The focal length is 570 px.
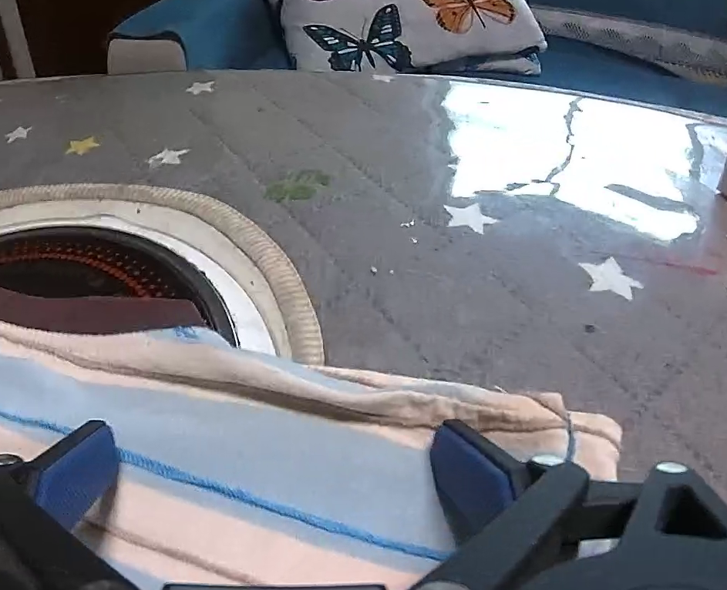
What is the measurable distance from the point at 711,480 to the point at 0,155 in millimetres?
446

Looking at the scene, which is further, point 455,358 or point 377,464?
point 455,358

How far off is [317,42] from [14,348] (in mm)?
1194

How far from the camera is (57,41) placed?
6.755 ft

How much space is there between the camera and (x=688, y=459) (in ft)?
0.54

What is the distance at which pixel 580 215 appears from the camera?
0.27 m

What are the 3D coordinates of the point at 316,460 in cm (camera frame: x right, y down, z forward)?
(-1.3, 4.9, 16.5)

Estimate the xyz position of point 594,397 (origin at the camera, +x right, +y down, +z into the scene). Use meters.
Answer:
(0.082, 0.035, 0.187)

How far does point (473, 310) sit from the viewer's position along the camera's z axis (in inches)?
8.67

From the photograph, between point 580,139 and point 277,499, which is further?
point 580,139

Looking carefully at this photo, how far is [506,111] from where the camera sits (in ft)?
1.18

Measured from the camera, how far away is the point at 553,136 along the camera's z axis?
332 mm

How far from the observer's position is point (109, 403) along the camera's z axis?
18.0 cm

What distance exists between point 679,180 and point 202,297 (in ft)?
0.90

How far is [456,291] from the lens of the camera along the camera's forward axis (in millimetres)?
228

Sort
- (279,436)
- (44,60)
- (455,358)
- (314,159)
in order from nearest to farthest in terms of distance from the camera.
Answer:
1. (279,436)
2. (455,358)
3. (314,159)
4. (44,60)

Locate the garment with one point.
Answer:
(43, 413)

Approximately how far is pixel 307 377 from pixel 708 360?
157mm
